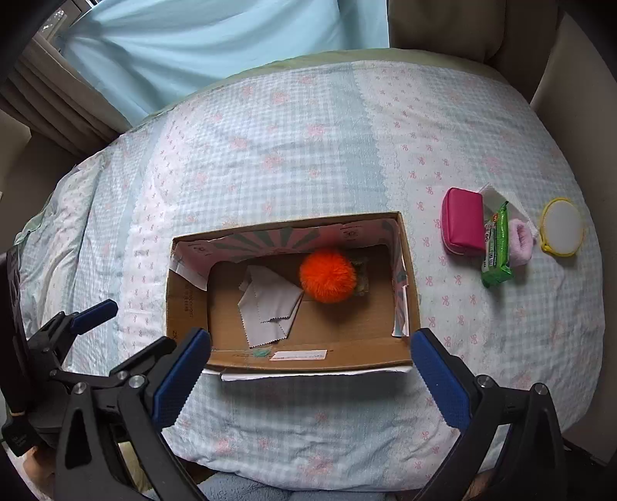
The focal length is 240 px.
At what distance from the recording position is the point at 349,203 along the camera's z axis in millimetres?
378

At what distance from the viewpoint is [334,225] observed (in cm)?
27.6

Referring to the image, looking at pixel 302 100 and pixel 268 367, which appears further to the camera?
pixel 302 100

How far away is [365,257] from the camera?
310mm

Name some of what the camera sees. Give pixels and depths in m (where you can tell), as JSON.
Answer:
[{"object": "grey cloth", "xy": [270, 308], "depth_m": 0.354}, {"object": "pink case", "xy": [462, 221], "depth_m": 0.291}, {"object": "orange pom-pom", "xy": [328, 274], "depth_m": 0.291}, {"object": "blue curtain", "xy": [212, 46]}, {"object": "round yellow-rimmed mirror", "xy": [562, 228]}, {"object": "green wipes pack", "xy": [497, 246], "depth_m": 0.252}]

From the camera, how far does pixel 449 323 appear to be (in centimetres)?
29.8

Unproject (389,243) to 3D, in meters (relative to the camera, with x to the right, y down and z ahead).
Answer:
(0.113, -0.029, 0.322)

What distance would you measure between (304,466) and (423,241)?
414 millimetres

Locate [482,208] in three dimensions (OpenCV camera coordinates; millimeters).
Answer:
(268, -86, 288)

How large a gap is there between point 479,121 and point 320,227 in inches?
18.19

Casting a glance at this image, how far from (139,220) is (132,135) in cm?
46.5

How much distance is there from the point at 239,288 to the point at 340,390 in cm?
22.1

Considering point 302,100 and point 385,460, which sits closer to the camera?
point 385,460

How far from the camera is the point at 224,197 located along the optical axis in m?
0.432

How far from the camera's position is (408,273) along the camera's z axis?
0.781 ft

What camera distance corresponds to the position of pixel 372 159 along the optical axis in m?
0.386

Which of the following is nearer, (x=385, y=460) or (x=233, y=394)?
(x=385, y=460)

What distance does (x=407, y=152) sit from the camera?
0.373 meters
